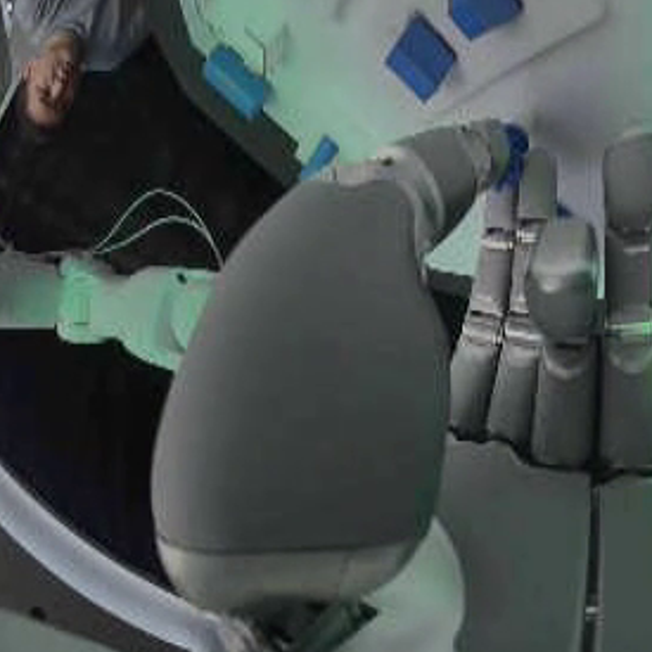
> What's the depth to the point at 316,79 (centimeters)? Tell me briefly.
Along the camera's viewing axis, the point at 316,79 is 19.6 cm out.
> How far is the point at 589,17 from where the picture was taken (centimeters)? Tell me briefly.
From the viewpoint of this photo, the point at 589,17 is 4.8 cm away.
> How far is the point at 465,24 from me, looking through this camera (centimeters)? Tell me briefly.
From the lens, the point at 465,24 is about 6.6 cm away.
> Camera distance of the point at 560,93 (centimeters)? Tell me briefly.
The point at 560,93 appears at a camera distance of 8.0 cm.
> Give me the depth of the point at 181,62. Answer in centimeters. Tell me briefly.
The point at 181,62 sits 42.5 cm from the camera.
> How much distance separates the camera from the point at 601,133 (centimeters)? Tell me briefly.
The depth of the point at 601,133 is 7.9 cm.
